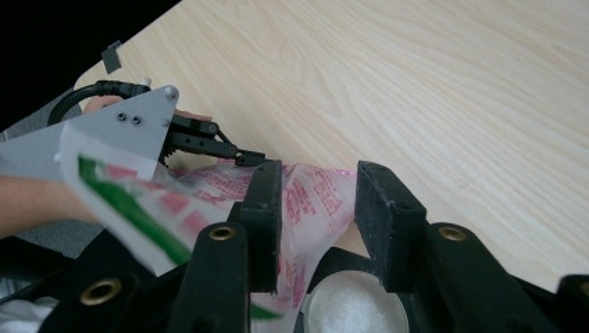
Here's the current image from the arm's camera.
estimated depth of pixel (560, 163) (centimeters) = 24
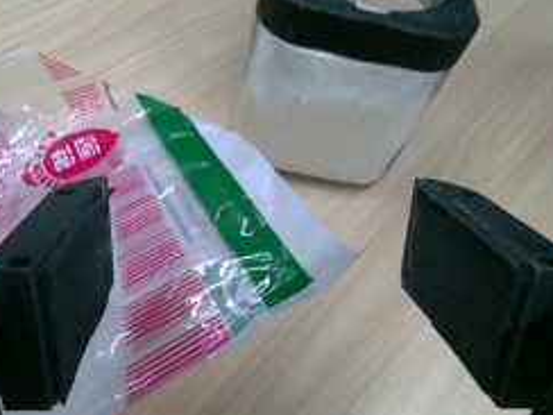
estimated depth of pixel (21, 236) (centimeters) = 7
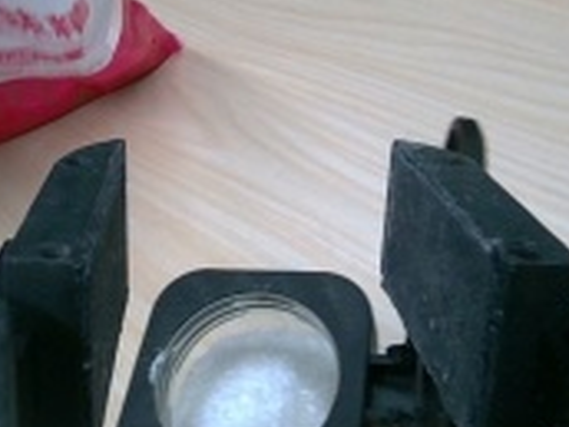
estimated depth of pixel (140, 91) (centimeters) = 44
